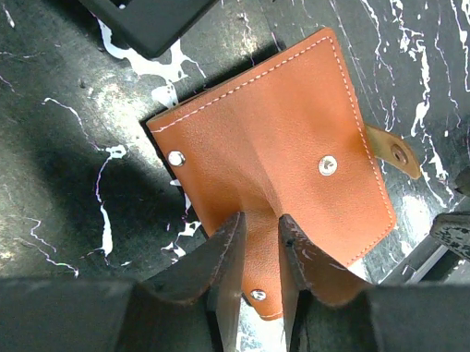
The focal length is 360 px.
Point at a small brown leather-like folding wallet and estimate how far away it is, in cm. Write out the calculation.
Position in the image: (274, 142)
Opposite edges: (203, 225), (364, 126)
Span in pixels = √((364 - 203)² + (225 - 126)²) = 189 px
Physical span ≈ 8.3 cm
Distance from the camera = focal length × physical span / span in pixels = 360 × 8.3 / 189 = 15.8 cm
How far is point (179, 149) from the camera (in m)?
0.132
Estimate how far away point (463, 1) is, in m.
0.214
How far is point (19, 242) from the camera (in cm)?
12.0
